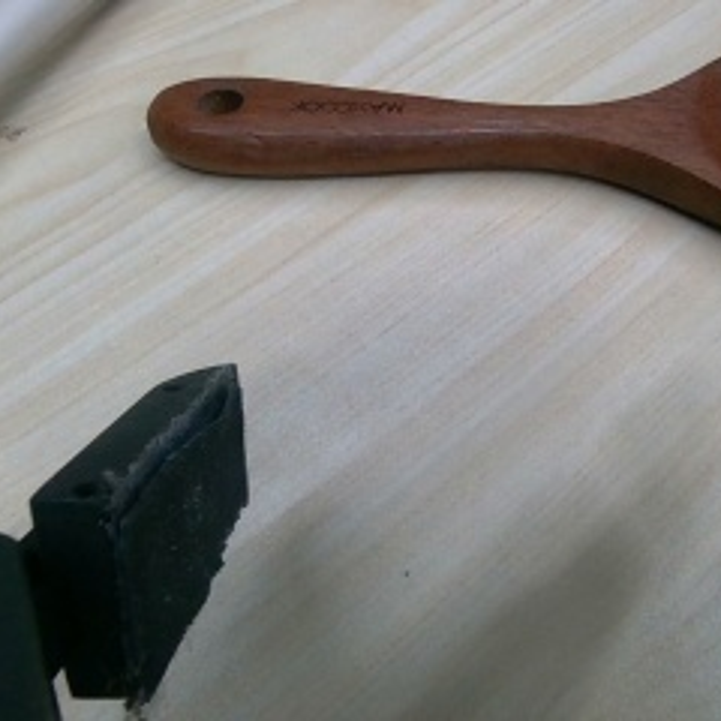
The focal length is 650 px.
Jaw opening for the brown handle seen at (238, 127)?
1.9cm
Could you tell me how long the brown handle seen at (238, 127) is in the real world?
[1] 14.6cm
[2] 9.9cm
[2] 9.9cm
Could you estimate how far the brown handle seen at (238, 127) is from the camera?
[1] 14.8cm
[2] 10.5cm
[1] 14.8cm
